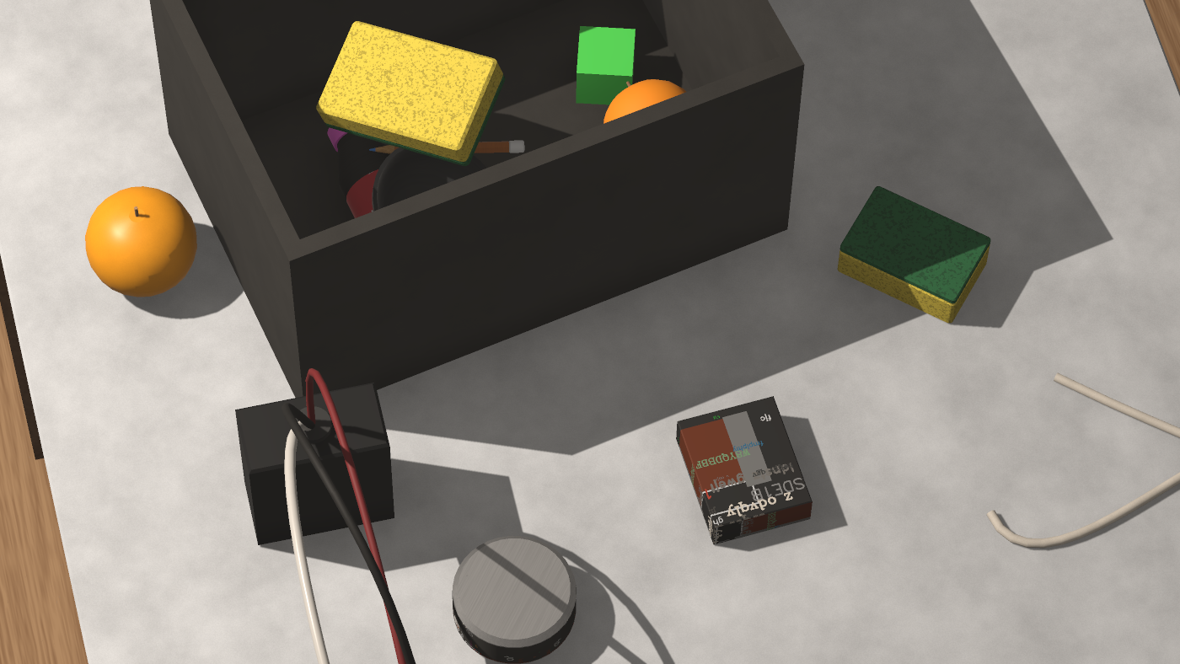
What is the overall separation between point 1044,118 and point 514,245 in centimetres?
45.1

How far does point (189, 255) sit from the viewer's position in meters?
2.990

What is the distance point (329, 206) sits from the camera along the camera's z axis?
306.0cm

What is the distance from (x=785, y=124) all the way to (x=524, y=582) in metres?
0.367

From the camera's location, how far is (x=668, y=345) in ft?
9.872

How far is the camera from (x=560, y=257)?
2.944 meters

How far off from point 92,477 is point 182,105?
0.271 meters

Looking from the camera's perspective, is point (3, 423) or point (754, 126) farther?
point (3, 423)

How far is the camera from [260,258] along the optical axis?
2.896 metres

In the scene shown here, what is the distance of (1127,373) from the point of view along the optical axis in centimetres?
300.2

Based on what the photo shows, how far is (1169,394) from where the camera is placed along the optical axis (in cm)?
299.4

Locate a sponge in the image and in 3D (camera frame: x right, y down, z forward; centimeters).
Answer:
(410, 93), at (-12.6, -16.8, 295.3)

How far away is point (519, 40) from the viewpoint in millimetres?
3132

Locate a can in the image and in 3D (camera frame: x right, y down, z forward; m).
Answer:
[514, 599], at (-0.052, 0.183, 2.870)

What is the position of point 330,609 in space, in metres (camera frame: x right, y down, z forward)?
(-0.179, 0.192, 2.903)

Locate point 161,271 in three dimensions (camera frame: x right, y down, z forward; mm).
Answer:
(-303, -43, 2975)

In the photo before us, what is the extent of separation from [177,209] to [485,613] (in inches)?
14.86

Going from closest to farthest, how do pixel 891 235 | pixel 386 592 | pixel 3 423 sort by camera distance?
pixel 386 592, pixel 891 235, pixel 3 423

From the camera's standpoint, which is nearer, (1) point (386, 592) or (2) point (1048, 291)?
(1) point (386, 592)
